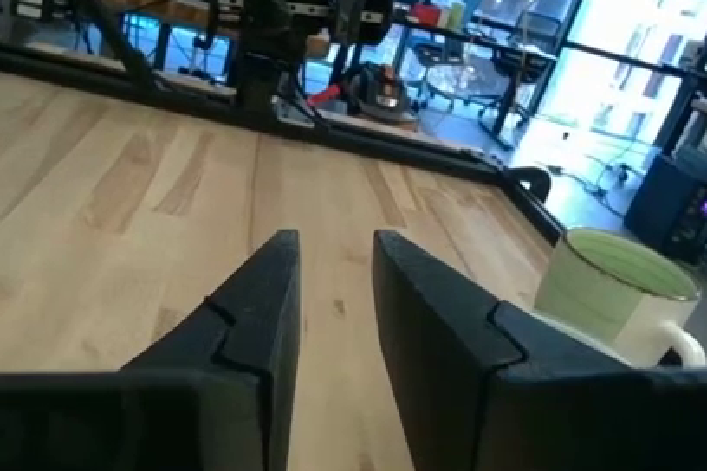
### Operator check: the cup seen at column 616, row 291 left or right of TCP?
Right

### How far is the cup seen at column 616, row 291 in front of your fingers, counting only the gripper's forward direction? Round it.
20 centimetres

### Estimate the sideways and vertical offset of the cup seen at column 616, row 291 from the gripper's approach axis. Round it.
Right by 19 centimetres, then down by 14 centimetres

